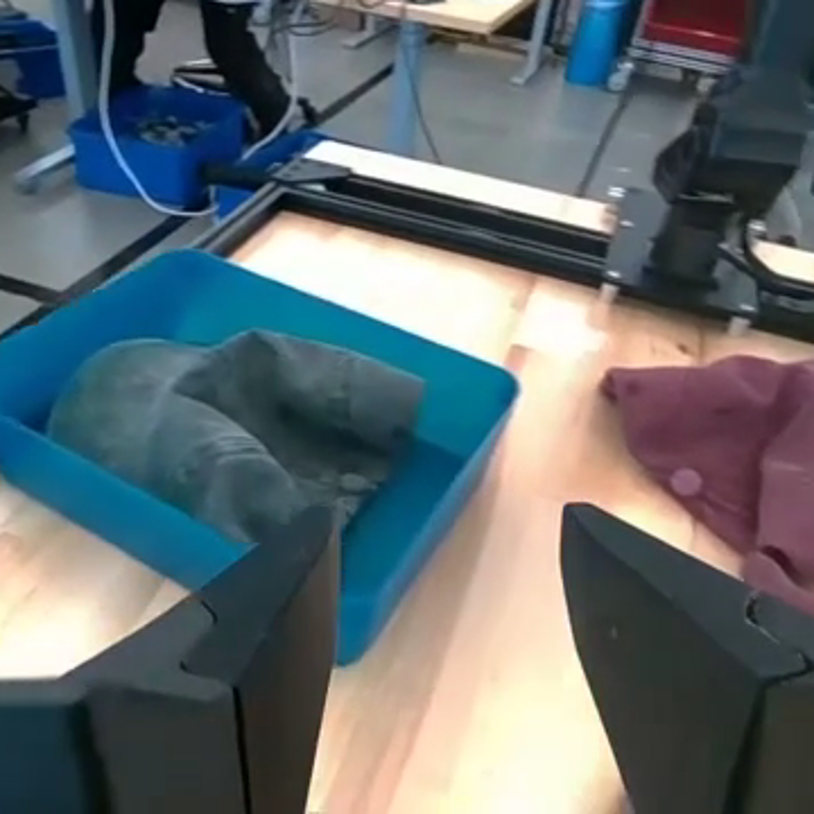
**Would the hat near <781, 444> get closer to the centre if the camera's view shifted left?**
no

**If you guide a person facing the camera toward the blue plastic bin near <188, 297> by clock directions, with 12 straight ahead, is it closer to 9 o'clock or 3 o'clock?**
3 o'clock

